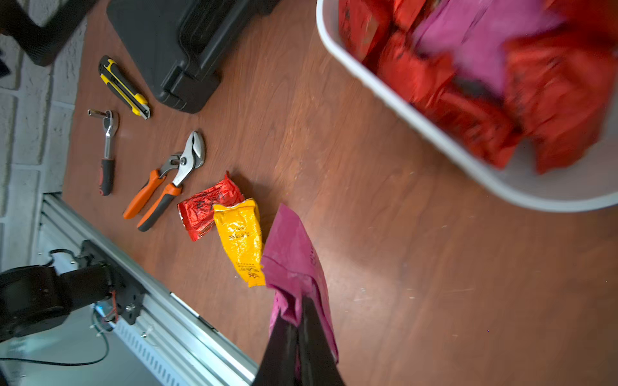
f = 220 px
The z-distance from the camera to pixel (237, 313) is 0.306 m.
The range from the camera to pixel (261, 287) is 0.290 m.
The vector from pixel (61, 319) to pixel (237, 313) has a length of 0.280 m.
